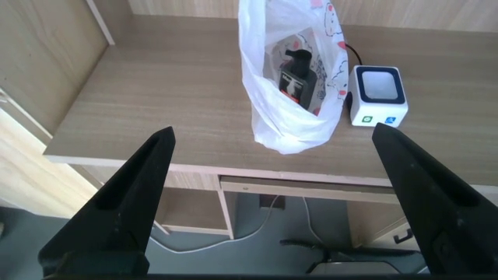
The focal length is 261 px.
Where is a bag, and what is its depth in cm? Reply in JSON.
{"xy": [291, 117], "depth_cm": 35.3}
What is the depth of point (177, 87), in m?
0.55
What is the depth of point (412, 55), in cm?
61.6
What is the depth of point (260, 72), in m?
0.40
